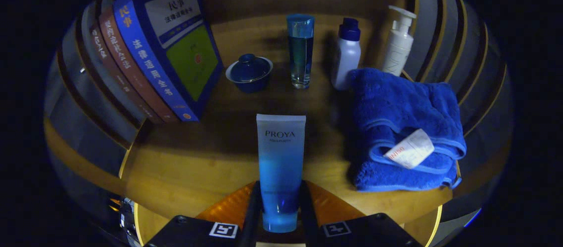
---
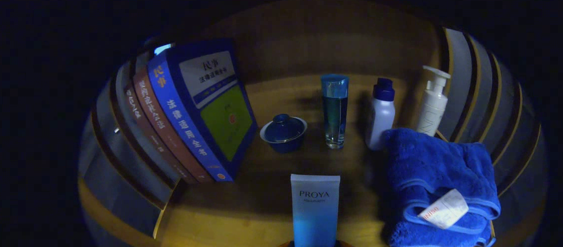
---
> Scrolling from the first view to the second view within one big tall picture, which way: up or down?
Up
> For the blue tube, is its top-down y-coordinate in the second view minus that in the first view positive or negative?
Positive
